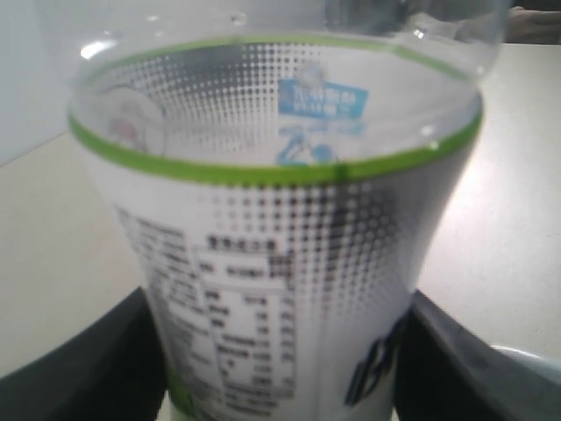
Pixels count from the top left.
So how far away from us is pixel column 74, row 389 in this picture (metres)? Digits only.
0.065
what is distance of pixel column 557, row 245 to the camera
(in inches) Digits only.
9.1
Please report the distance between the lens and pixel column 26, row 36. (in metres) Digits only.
0.350
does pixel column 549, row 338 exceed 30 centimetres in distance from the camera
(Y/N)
N
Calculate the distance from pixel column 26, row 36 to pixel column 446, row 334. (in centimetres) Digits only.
38.5
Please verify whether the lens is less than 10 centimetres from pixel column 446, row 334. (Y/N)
Y
